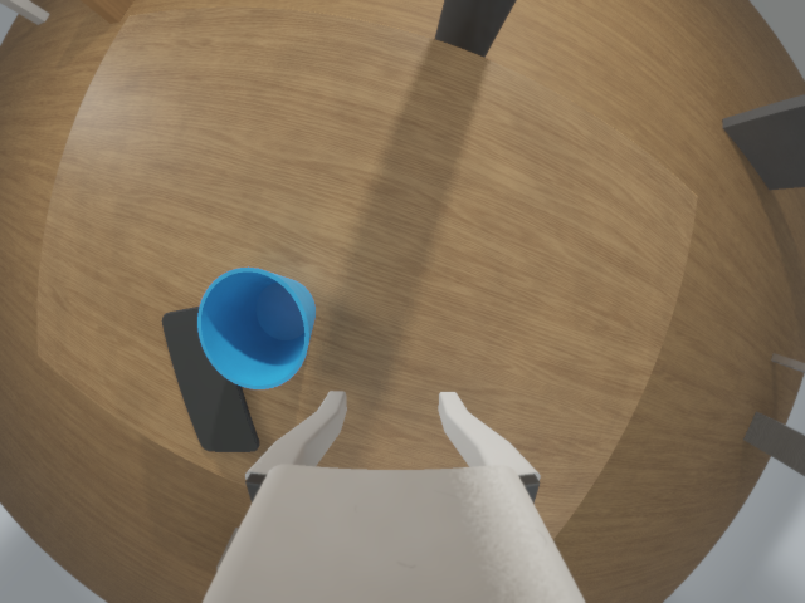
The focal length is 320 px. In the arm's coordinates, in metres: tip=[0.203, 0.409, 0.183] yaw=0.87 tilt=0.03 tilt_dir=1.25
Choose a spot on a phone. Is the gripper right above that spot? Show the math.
Phone: at (208, 390)
Where the gripper would land: (389, 341)
Error right in the picture ≈ -0.186 m
Error up in the picture ≈ -0.055 m
Picture right, in the arm's axes = (cos(yaw), sin(yaw)) = (cos(0.87), sin(0.87)) = (0.645, 0.764)
Picture up, in the arm's axes = (-sin(yaw), cos(yaw)) = (-0.764, 0.645)
Move = error right × picture right + error up × picture up = -0.186 × (0.645, 0.764) + (-0.055) × (-0.764, 0.645) = (-0.078, -0.178) m
New position = tip + move = (0.203, 0.409) + (-0.078, -0.178) = (0.125, 0.231) m
Distance to move = √((-0.078)² + (-0.178)²) = 0.194 m
Lined up (within 0.02 m)? 0.194 ≥ 0.02, so no
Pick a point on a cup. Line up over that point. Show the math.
Cup: at (255, 327)
Where the gripper would land: (389, 341)
Error right in the picture ≈ -0.121 m
Error up in the picture ≈ 0.015 m
Picture right, in the arm's axes = (cos(yaw), sin(yaw)) = (cos(0.87), sin(0.87)) = (0.645, 0.764)
Picture up, in the arm's axes = (-sin(yaw), cos(yaw)) = (-0.764, 0.645)
Move = error right × picture right + error up × picture up = -0.121 × (0.645, 0.764) + 0.015 × (-0.764, 0.645) = (-0.090, -0.083) m
New position = tip + move = (0.203, 0.409) + (-0.090, -0.083) = (0.113, 0.326) m
Distance to move = √((-0.090)² + (-0.083)²) = 0.122 m
Lined up before moving (within 0.02 m)? 0.122 ≥ 0.02, so no
